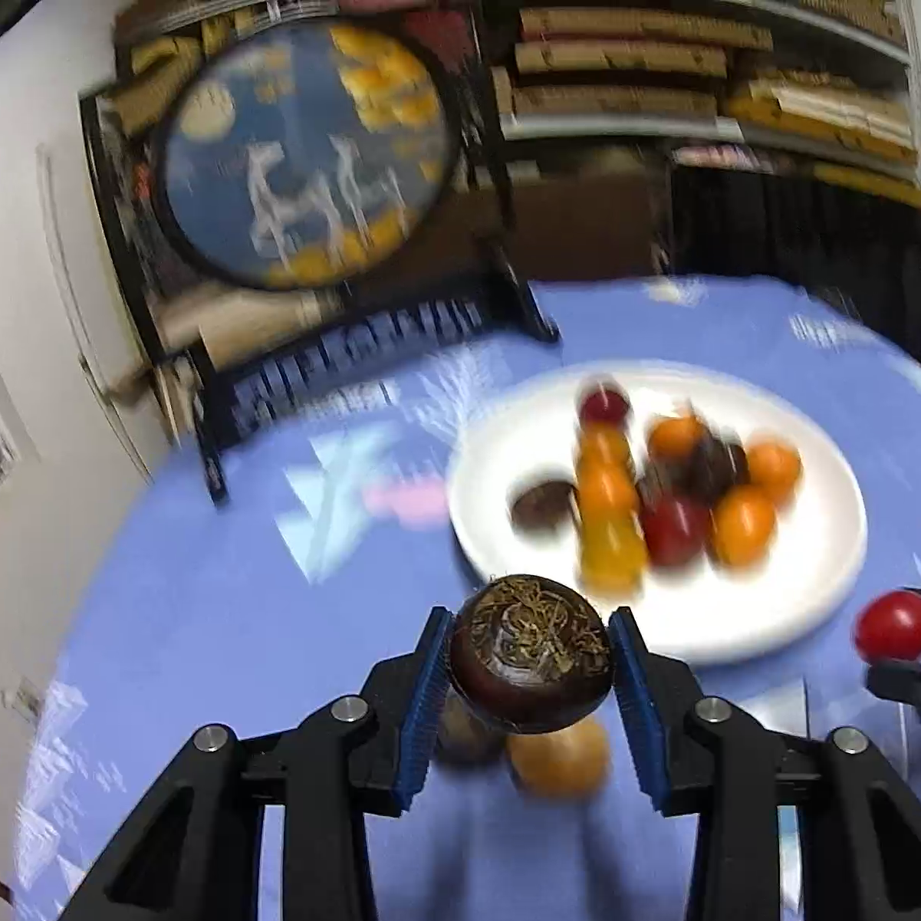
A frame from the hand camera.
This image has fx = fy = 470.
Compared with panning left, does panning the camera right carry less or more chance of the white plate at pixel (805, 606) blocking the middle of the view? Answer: more
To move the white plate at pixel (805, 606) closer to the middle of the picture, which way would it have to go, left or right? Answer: left
